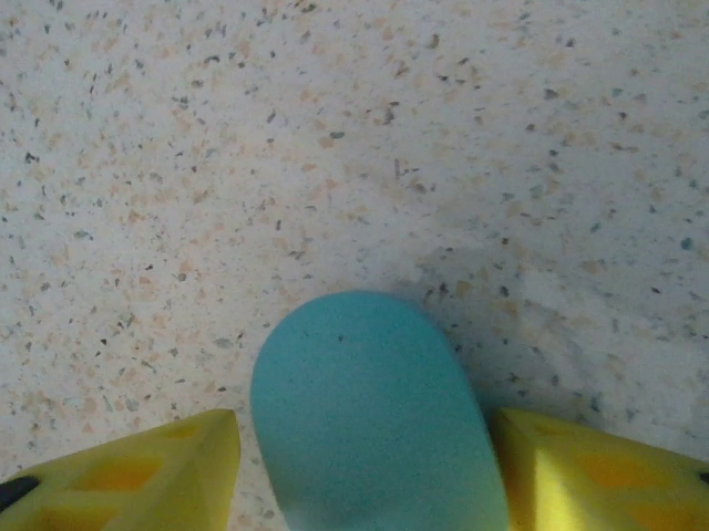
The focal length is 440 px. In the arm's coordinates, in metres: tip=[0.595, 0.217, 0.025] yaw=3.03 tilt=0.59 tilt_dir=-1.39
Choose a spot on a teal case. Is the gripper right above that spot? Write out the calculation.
Teal case: pixel (366, 420)
Where the gripper would land: (362, 430)
Gap right in the image ≈ 0.004 m
Gap up in the image ≈ 0.008 m
Image right, in the arm's axes = (cos(yaw), sin(yaw)) = (cos(3.03), sin(3.03)) = (-0.994, 0.111)
Image up, in the arm's axes = (-sin(yaw), cos(yaw)) = (-0.111, -0.994)
Move = gap right · image right + gap up · image up = 0.004 · (-0.994, 0.111) + 0.008 · (-0.111, -0.994) = (-0.005, -0.008) m
New position = tip + move = (0.595, 0.217) + (-0.005, -0.008) = (0.590, 0.209) m
Length of the move = √((-0.005)² + (-0.008)²) = 0.009 m
Lined up (within 0.02 m)? 0.009 < 0.02, so yes
